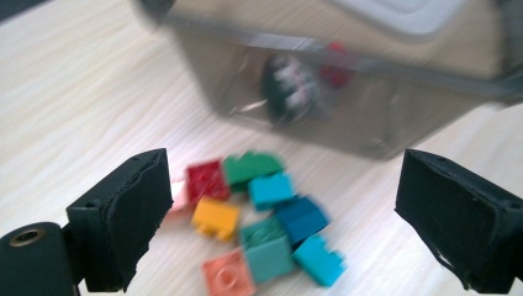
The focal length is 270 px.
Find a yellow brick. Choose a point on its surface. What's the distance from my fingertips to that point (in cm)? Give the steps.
Where the fingertips would meet: at (284, 165), depth: about 11.4 cm
Yellow brick: at (215, 218), depth: about 19.8 cm
Ahead = object depth - fingertip depth = 19.8 - 11.4 = 8.4 cm
Right of the fingertips: about -4.4 cm
Down from the fingertips: about 4.5 cm
Distance = sqrt(ahead^2 + right^2 + down^2) = sqrt(8.4^2 + (-4.4)^2 + 4.5^2) = 10.5 cm
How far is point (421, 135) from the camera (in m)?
0.190
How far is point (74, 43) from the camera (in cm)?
32.3
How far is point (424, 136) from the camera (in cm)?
19.2
